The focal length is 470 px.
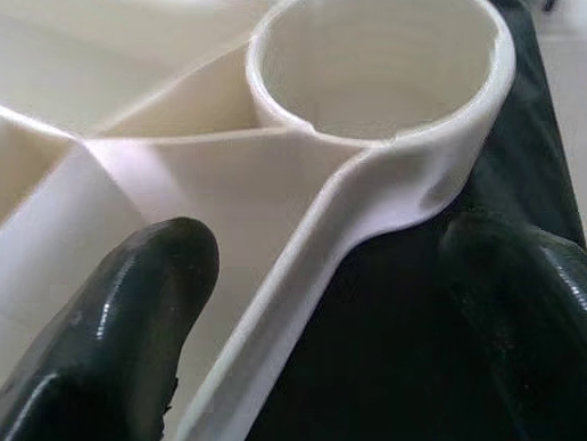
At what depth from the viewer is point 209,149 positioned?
0.331 feet

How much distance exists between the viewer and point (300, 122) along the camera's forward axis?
98 millimetres

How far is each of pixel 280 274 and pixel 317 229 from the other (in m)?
0.01

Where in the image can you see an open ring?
(378, 47)

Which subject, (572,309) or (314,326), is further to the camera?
(314,326)

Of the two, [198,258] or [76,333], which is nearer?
[76,333]

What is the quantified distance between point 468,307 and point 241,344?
0.04 metres

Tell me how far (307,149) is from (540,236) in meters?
0.05

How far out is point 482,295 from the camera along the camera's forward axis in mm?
76

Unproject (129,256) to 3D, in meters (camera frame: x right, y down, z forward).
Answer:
(-0.026, 0.006, 0.073)

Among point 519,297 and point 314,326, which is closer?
point 519,297

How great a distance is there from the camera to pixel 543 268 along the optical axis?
0.226 ft

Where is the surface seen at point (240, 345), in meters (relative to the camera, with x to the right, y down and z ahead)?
(-0.009, 0.022, 0.081)

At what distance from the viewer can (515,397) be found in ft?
0.23

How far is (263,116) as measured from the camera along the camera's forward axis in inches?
4.01

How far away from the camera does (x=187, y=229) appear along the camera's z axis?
0.290 feet

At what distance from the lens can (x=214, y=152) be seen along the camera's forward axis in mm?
101
